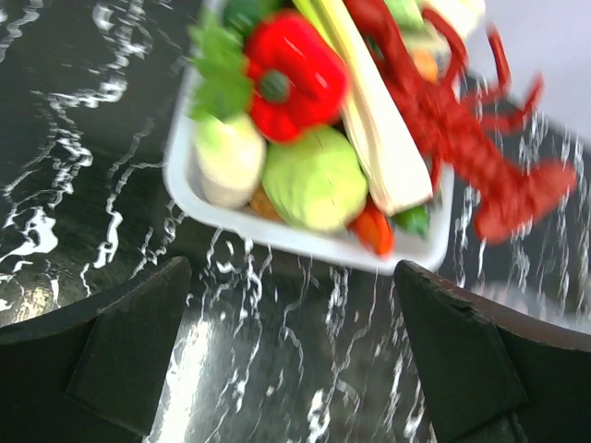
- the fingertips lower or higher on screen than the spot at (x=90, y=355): higher
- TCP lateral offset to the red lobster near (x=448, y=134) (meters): right: 0.13
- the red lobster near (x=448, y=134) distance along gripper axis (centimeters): 18
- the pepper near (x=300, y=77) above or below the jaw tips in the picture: above
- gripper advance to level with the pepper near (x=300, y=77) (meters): 0.13
